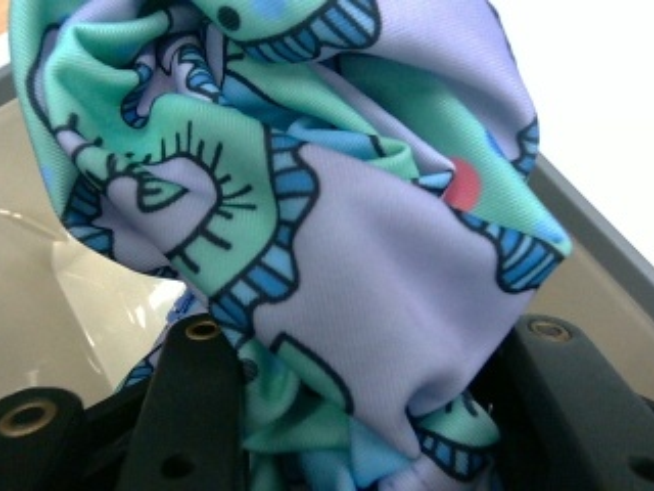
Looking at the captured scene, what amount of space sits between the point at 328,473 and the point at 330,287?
33 millimetres

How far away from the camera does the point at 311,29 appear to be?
0.061 meters

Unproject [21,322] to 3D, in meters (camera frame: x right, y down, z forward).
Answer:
(-0.125, 0.031, 0.176)

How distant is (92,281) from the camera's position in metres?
0.222

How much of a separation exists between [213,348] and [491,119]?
0.059m

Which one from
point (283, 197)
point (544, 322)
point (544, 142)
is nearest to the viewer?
point (283, 197)

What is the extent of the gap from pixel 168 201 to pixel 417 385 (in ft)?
0.147

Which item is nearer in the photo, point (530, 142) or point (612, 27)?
point (530, 142)

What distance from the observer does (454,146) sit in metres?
0.068

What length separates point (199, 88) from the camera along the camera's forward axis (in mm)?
69

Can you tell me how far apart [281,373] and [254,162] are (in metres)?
0.034

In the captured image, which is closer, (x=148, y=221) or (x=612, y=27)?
(x=148, y=221)

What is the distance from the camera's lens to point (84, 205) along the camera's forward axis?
73mm

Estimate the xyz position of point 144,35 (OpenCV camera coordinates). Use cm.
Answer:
(-2.9, -3.3, 6.8)

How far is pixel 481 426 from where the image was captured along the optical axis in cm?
7.2

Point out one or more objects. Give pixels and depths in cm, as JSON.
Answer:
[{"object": "cloth", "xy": [315, 174], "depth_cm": 6.0}]

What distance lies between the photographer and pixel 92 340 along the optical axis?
0.213m

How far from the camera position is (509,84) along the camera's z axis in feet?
0.219
